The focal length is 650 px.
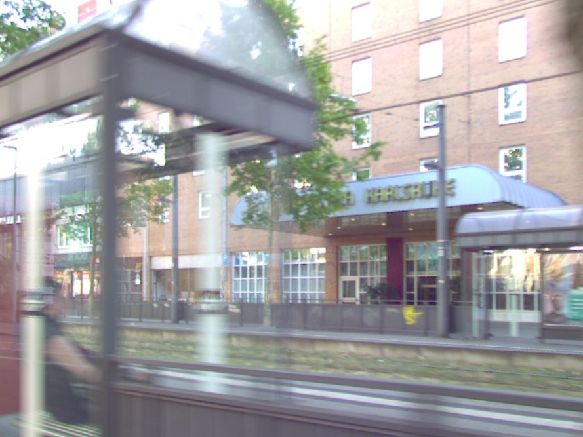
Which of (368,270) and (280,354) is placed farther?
(368,270)

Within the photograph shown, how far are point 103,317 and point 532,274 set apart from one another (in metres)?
31.7

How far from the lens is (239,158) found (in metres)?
5.16

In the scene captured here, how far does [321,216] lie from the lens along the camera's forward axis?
80.9ft

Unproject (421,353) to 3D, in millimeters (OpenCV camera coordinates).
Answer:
(2906, 2952, 14638)

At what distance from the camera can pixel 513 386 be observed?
10.5 m

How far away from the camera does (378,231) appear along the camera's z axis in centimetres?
3329

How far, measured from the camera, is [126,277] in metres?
3.29

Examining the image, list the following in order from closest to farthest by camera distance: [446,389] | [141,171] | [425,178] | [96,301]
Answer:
[96,301] → [141,171] → [446,389] → [425,178]

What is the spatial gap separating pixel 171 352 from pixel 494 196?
12.0m

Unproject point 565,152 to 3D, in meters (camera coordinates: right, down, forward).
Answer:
(11.40, -2.64, 28.13)

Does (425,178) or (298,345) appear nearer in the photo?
(298,345)

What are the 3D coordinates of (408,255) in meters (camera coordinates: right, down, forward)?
(5.25, 1.63, 29.58)

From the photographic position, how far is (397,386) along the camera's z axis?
10.7 meters

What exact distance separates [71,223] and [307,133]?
25509mm

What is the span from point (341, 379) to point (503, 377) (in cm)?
298

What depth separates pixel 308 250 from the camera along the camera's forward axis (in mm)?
36234

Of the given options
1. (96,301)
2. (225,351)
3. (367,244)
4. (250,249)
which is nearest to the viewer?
(96,301)

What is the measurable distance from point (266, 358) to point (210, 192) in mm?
11768

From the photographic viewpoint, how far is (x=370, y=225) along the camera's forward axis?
33.7 m

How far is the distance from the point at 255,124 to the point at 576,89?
1867 millimetres

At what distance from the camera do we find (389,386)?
10.6 metres

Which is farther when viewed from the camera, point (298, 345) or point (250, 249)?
point (250, 249)
